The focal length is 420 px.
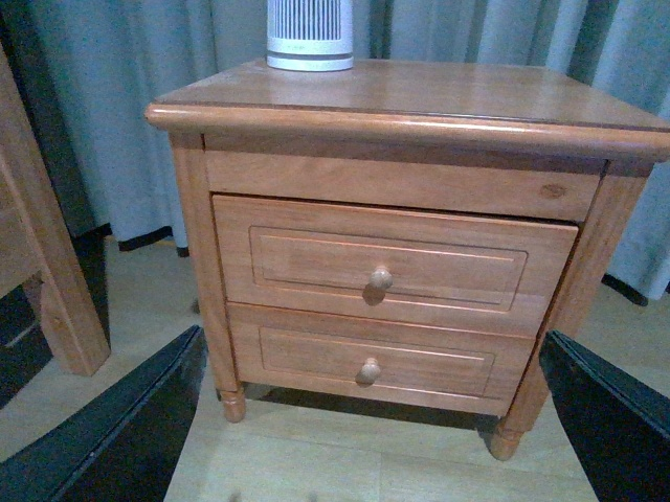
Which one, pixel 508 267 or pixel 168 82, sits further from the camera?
pixel 168 82

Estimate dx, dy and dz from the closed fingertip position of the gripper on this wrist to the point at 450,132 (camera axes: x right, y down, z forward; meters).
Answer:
(0.090, -0.128, 0.254)

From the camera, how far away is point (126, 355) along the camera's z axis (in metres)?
0.726

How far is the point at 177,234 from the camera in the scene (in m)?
0.954

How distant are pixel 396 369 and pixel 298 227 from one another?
23.5 cm

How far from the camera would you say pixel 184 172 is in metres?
0.421

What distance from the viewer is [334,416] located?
2.158 feet

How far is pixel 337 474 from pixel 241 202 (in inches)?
15.73

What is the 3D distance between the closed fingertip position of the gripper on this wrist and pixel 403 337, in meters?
0.417

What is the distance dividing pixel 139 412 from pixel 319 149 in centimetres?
34.0

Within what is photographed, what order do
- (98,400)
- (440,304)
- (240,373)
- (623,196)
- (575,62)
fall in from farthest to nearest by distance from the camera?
1. (575,62)
2. (240,373)
3. (440,304)
4. (623,196)
5. (98,400)

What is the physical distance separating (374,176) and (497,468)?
465 millimetres

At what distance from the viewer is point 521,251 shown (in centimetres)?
42.6

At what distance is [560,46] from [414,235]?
51.1cm

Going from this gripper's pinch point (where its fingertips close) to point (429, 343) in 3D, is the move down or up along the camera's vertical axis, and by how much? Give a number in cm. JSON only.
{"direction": "down", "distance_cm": 8.3}

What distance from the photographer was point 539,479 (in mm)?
575

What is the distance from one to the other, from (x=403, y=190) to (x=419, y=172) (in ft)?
0.078

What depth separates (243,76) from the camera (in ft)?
1.636

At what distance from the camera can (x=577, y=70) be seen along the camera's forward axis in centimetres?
74.2

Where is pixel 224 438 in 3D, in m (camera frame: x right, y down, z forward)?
(-0.164, 0.271, 0.619)

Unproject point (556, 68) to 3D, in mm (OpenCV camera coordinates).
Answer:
(378, -322, 706)

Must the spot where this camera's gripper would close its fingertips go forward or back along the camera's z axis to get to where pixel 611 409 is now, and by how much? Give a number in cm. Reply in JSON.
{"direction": "back", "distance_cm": 2.3}

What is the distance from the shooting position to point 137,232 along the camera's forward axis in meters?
0.947

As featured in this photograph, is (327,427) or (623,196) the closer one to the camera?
(623,196)

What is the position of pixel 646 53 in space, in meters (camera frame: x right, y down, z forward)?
(0.528, -0.344, 0.702)

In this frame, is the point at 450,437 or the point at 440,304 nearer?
the point at 440,304

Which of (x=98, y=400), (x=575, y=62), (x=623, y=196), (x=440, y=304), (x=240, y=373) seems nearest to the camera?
(x=98, y=400)
